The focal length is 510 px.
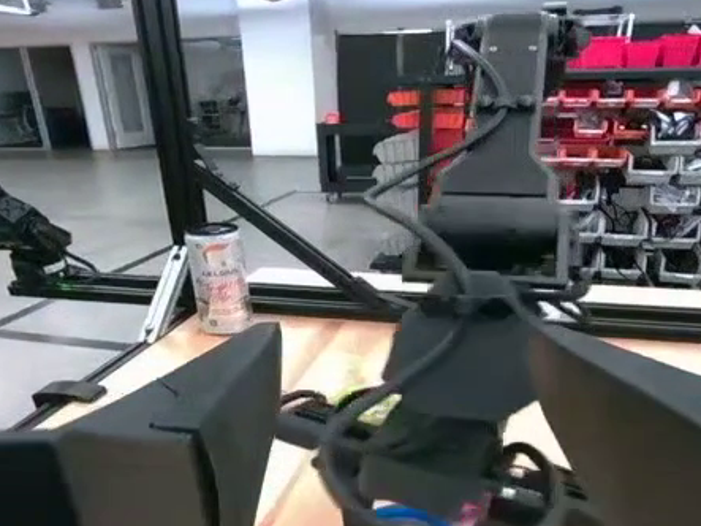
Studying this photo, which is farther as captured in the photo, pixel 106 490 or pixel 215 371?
pixel 215 371

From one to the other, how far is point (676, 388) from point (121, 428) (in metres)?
0.075

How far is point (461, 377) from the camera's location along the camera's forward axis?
208 millimetres

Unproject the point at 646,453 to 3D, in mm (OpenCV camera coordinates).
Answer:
(43, 27, 79)

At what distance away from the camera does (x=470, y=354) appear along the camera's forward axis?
0.212 meters

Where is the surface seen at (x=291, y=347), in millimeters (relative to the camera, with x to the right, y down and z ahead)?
(-68, 98, 640)

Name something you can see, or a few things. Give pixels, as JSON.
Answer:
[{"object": "can", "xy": [220, 278]}]

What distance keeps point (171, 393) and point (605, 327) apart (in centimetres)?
65.4

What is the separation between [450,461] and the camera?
0.739 ft

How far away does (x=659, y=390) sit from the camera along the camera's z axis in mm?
78

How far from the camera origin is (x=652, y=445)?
0.078 metres

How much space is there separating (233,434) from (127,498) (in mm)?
30

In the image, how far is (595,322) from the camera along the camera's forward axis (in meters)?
0.649

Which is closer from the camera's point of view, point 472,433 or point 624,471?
point 624,471

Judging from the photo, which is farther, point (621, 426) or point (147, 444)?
point (621, 426)

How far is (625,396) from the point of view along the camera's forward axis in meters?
0.083

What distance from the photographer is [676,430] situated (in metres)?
0.073

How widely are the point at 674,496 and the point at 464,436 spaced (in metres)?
0.158
